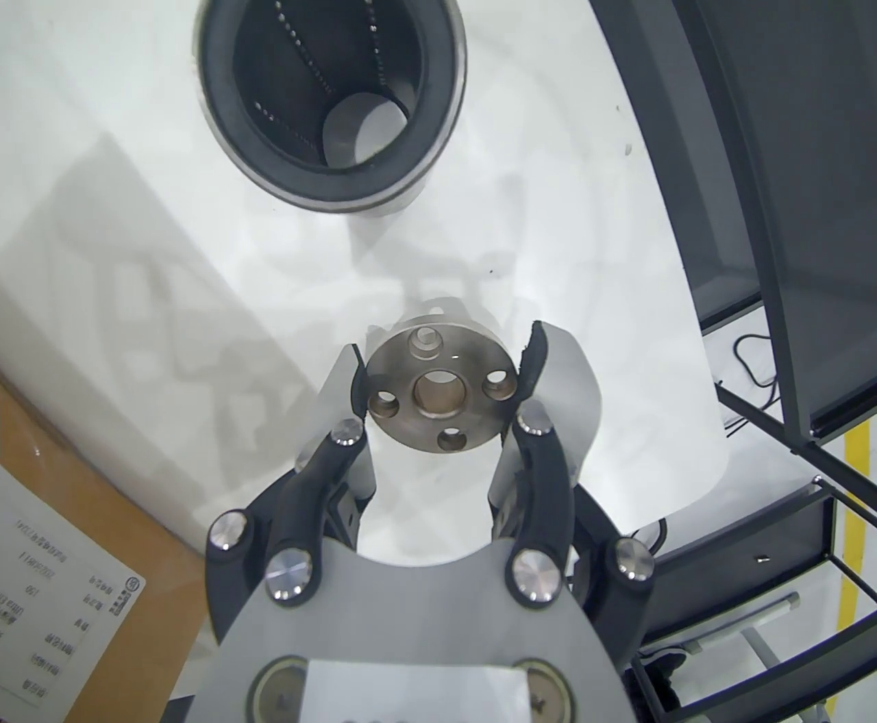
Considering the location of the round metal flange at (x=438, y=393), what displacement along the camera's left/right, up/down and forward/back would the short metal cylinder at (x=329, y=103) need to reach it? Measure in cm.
3.8 cm right; 10.3 cm down; 0.9 cm forward

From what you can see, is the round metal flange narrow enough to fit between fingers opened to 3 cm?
no

